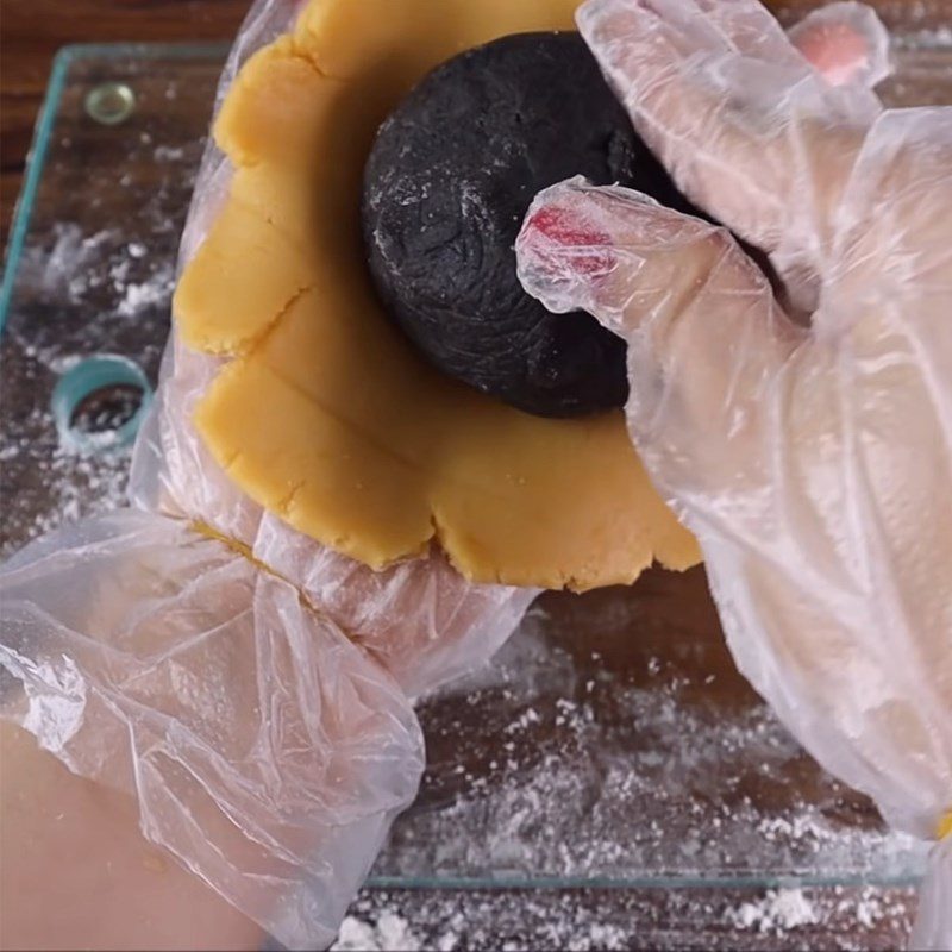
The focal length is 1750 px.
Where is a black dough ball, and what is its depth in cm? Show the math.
Pixel: (480, 215)
Endpoints: (501, 398), (505, 37)
Apparent span = sqrt((505 - 501)**2 + (398 - 37)**2) = 361 px
Real span ~ 6.5 cm
Depth = focal length * real span / apparent span = 1750 * 6.5 / 361 = 31.5 cm
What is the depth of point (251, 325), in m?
0.311
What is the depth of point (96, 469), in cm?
41.6
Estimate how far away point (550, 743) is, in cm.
39.6
